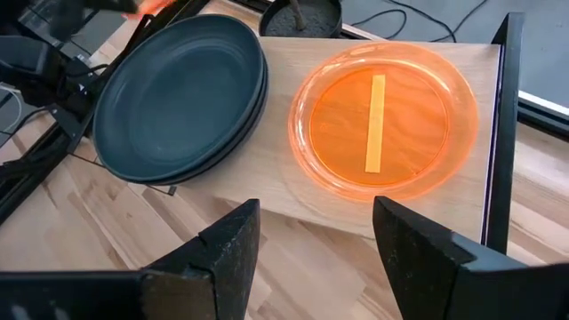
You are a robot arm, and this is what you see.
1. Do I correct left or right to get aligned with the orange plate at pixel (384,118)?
Right
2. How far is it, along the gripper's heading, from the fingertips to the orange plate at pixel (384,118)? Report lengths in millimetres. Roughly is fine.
162 mm
